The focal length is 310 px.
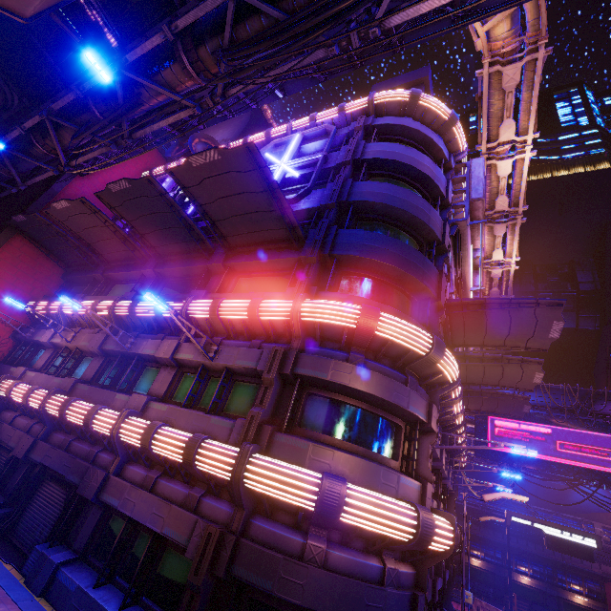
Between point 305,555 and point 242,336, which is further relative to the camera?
point 242,336

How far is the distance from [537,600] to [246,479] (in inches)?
1971

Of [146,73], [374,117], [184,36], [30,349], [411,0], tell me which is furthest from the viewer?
[30,349]

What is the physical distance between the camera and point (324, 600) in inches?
250

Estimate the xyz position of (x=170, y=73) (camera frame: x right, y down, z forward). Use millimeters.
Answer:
(-4353, -7460, 9844)

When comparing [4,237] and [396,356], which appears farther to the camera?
[4,237]

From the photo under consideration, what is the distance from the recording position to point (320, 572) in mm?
6547

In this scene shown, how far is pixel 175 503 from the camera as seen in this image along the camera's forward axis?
843cm

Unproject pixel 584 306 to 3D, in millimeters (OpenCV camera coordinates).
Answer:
(65527, 336, 71688)

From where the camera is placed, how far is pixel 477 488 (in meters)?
57.4

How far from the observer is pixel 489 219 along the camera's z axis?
21.8 metres

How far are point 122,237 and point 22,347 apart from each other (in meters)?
10.5

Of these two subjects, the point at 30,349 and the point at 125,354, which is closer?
the point at 125,354

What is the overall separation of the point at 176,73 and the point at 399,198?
356 inches

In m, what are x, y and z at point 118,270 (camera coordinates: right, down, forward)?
(-11.08, -2.07, 18.14)

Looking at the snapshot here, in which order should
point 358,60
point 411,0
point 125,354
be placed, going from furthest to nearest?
point 125,354 > point 411,0 > point 358,60

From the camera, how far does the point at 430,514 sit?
23.9ft

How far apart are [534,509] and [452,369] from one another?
46049mm

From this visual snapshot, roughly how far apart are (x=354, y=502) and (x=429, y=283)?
7.88 meters

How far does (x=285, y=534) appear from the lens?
7055 millimetres

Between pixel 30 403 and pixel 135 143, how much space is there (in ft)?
47.4

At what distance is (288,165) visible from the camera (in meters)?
16.0

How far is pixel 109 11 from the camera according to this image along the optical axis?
1322cm
